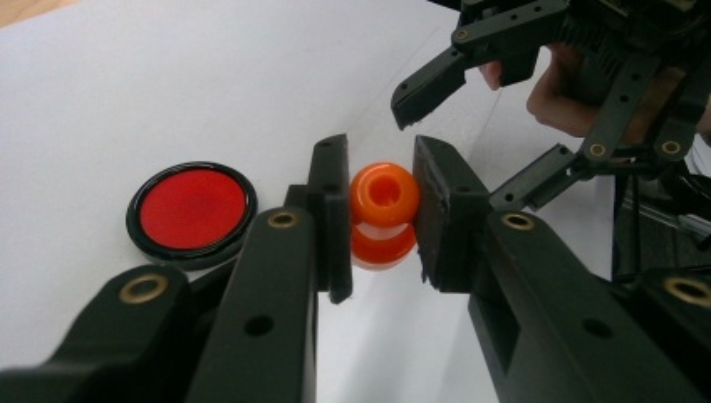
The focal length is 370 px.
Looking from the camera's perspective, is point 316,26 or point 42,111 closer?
point 42,111

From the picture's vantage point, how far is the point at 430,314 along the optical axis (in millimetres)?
194

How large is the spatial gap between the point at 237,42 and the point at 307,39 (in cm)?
6.7

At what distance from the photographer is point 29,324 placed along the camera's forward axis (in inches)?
6.50

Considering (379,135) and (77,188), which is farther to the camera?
(379,135)

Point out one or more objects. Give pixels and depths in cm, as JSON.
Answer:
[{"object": "small orange stamp", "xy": [383, 212], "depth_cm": 10.3}]

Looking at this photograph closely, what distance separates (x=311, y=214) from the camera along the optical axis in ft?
0.27

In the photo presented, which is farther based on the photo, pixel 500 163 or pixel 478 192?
pixel 500 163

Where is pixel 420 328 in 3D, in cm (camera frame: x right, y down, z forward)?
(3.3, 6.6, 18.9)

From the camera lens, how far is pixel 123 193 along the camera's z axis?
0.709 ft

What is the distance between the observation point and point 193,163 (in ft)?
0.72

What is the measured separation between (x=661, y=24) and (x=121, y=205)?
0.27 metres

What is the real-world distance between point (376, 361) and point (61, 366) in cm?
15.3

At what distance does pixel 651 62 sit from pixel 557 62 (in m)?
0.07

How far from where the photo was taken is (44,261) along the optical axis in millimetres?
185

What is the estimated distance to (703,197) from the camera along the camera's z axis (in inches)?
25.89

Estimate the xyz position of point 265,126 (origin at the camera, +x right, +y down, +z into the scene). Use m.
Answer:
(-0.066, -0.055, 0.269)

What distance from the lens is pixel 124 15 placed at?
13.21 inches
